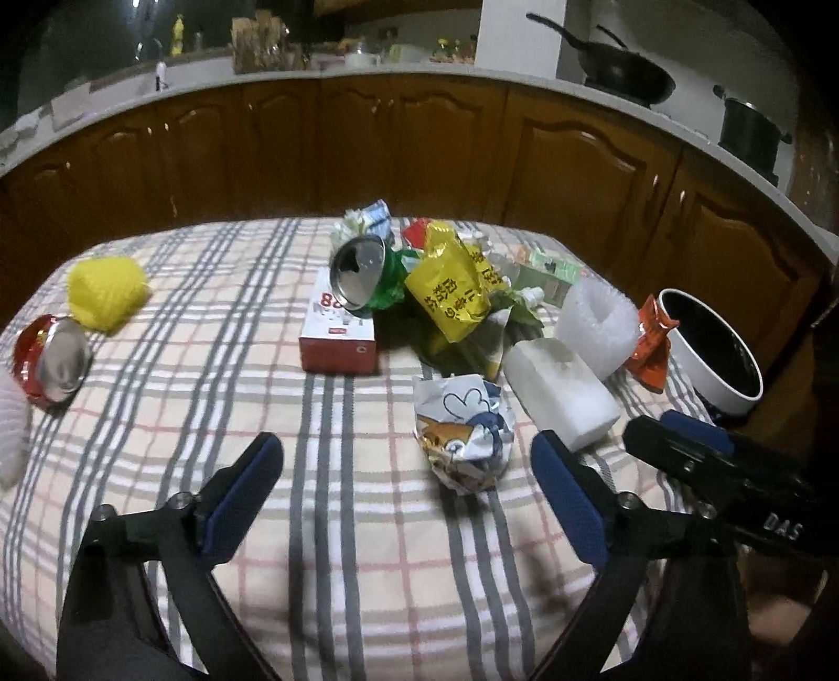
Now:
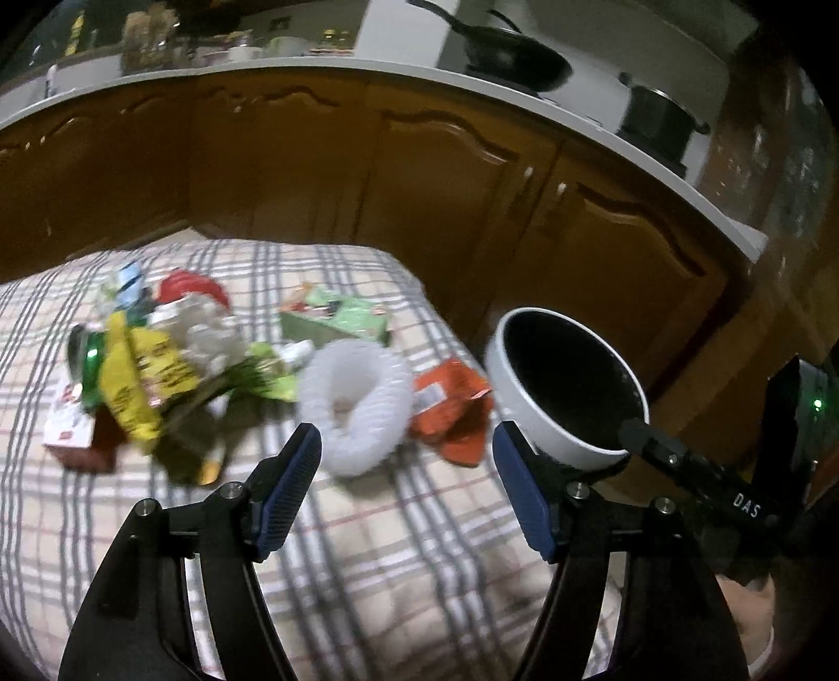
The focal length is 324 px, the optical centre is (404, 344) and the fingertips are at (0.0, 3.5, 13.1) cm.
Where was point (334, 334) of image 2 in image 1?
[559, 284]
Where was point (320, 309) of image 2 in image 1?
[541, 267]
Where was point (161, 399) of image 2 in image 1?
[485, 292]
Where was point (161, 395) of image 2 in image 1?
[486, 289]
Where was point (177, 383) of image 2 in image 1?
[495, 282]
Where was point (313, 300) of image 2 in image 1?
[533, 260]
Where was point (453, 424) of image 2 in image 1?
[653, 350]
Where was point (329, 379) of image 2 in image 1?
[589, 300]
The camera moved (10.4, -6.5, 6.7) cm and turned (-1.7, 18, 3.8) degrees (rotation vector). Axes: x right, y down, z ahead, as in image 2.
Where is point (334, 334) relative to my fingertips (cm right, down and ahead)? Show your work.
Same point in image 1: (559, 284)
Lens distortion: too large to triangulate
Depth ≈ 24.6 cm
Right of the camera ≈ -5.5 cm
Down from the camera ≈ -0.7 cm
From the fingertips = (right, down, depth) - fingertips = (-5.5, -0.7, 24.6) - (0.0, 3.5, 13.1) = (-5.5, -4.2, 11.5) cm
Between the fingers? no
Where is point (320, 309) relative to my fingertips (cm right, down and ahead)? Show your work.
Same point in image 1: (541, 267)
Lens distortion: too large to triangulate
Depth ≈ 25.5 cm
Right of the camera ≈ -6.9 cm
Down from the camera ≈ -2.8 cm
From the fingertips = (right, down, depth) - fingertips = (-6.9, -2.8, 25.5) - (0.0, 3.5, 13.1) = (-6.9, -6.3, 12.4) cm
Between the fingers? no
